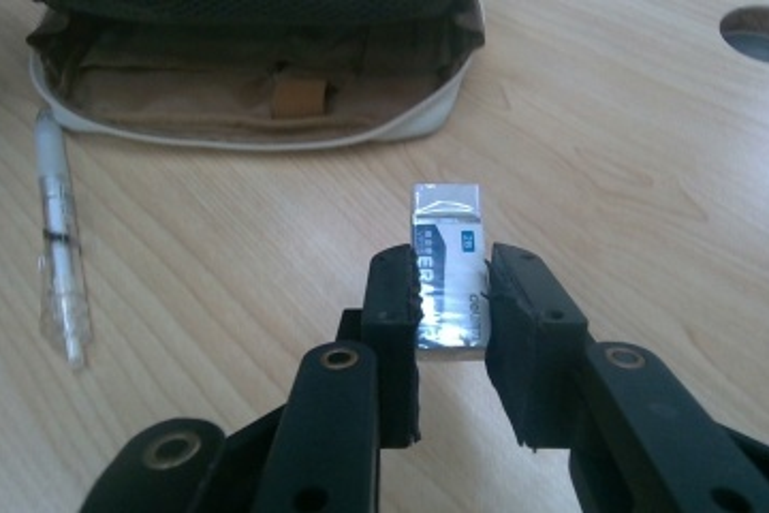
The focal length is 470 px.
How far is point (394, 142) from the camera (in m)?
0.22
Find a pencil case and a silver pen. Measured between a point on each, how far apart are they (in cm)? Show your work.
Pencil case: at (225, 73), depth ≈ 24.6 cm
Silver pen: at (65, 319), depth ≈ 18.2 cm
Gap in the image plane ≈ 12.8 cm
Depth gap = 24.6 − 18.2 = 6.4 cm
Total distance = √(gap in the image plane² + depth gap²) = √(12.8² + 6.4²) = 14.3 cm
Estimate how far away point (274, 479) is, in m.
0.05
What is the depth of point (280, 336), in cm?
17.3
